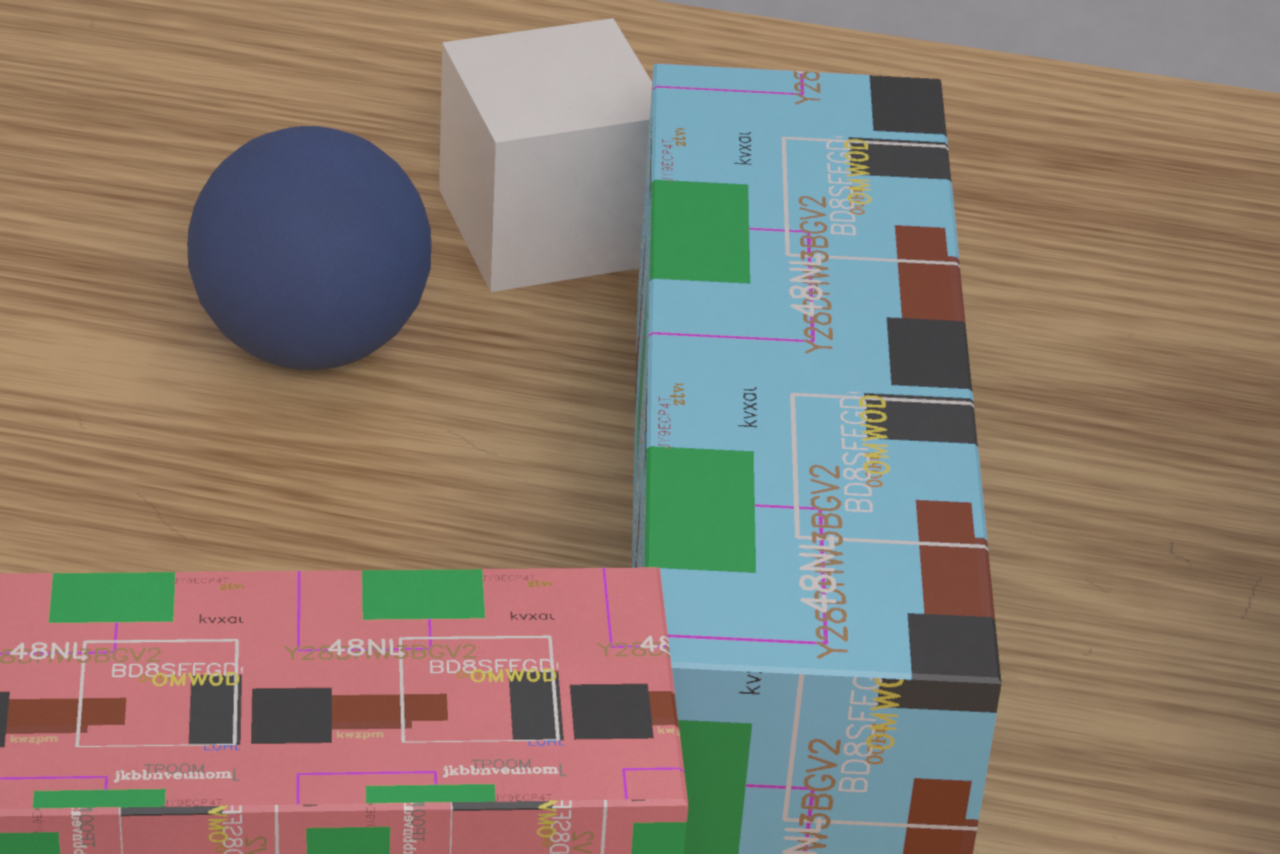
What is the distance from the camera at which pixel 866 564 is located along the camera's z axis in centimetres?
65.6

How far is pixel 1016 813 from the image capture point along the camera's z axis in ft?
2.302

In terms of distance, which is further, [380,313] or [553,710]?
[380,313]

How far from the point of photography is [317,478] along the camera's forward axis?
77.1cm

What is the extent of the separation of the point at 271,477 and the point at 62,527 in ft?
0.160

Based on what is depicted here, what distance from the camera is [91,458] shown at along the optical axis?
772 millimetres

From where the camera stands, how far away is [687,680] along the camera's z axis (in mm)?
634

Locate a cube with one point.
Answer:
[546, 151]

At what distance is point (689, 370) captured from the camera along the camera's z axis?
0.699 m

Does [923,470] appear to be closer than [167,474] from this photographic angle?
Yes

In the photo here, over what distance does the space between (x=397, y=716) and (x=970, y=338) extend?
0.294 m

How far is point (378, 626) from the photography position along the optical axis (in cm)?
58.2

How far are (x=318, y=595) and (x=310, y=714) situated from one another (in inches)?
1.15

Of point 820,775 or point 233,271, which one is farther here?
point 233,271

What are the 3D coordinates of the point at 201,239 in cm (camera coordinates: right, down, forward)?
(-10.0, -4.3, 77.5)

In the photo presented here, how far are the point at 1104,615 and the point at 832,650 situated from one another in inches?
5.18

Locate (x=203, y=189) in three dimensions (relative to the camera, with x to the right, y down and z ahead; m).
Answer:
(-0.101, -0.055, 0.783)

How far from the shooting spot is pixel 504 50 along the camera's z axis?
0.831 meters
